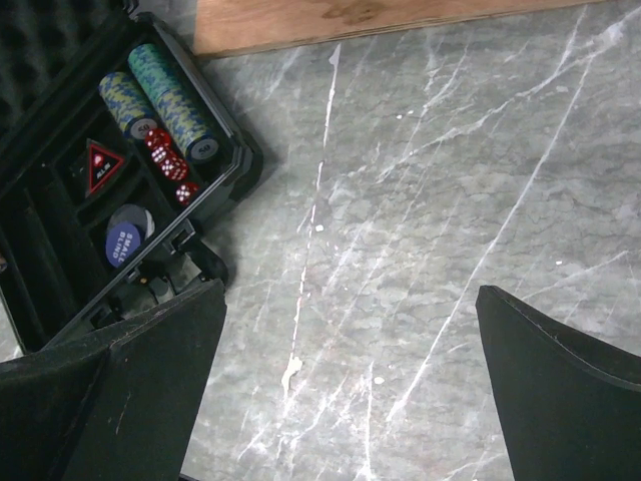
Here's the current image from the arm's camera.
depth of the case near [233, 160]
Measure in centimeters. 38.9 centimeters.
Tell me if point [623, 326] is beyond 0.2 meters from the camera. Yes.
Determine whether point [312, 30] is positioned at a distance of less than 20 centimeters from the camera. No.
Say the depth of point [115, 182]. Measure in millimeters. 497 millimeters.
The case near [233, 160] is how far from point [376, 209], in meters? 0.132 meters.
